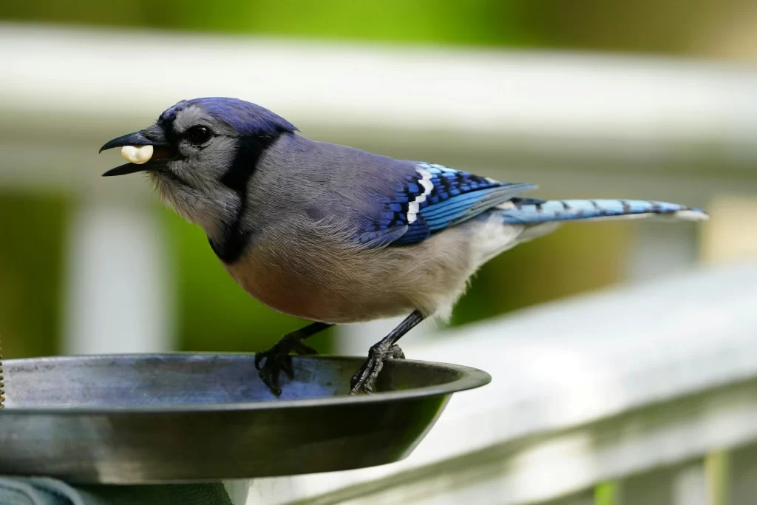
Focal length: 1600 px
By my estimate, the bird is 66.7 cm from the camera.
The distance from the bird at 341,219 to pixel 614,75 is 37.2 cm.
The nearer to the camera, of pixel 281,177 and pixel 614,75, is pixel 281,177.
